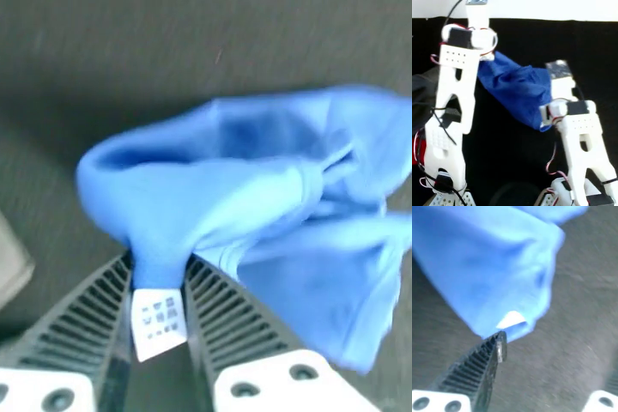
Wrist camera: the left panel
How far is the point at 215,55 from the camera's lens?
9.93 inches

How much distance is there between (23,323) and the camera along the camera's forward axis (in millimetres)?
249

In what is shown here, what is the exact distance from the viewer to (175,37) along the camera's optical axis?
25.1cm

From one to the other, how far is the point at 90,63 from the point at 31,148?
0.067m

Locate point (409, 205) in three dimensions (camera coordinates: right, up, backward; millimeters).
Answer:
(134, 1, -262)

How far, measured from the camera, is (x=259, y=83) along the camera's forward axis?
253mm

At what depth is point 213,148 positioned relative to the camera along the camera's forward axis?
236mm

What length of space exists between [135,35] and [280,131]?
112 millimetres

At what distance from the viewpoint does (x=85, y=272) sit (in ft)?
0.827

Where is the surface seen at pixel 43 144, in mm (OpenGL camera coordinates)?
(-105, 40, -251)

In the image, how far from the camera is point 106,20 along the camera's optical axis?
0.249 metres

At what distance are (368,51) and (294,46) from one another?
0.050 m

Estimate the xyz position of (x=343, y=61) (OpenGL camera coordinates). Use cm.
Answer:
(8.9, 9.4, -25.7)

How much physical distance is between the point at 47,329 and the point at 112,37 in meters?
0.213

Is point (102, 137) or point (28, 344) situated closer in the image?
point (28, 344)

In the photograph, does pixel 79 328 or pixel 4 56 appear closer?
pixel 79 328

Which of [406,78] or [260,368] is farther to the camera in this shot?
[406,78]

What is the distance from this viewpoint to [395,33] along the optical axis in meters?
0.259

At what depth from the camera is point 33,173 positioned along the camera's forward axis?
0.823 feet

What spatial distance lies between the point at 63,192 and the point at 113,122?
2.22 inches
